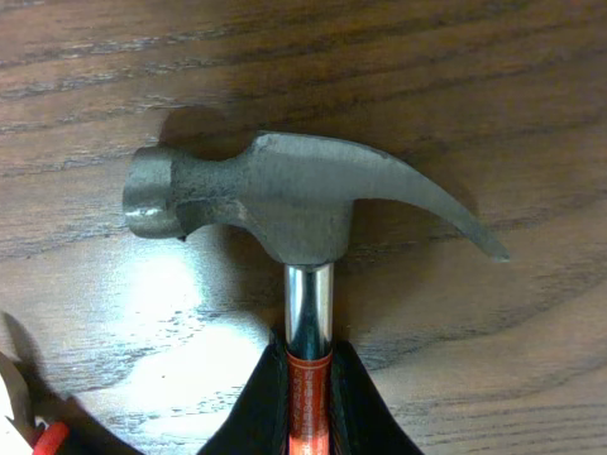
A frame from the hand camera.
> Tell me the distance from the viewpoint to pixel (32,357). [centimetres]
9.8 cm.
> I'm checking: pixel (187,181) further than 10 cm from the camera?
No.
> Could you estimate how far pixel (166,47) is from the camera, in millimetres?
74 mm.
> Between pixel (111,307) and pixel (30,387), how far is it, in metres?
0.033 m.
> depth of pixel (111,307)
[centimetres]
9.2 cm.
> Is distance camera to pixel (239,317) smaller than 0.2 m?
Yes.
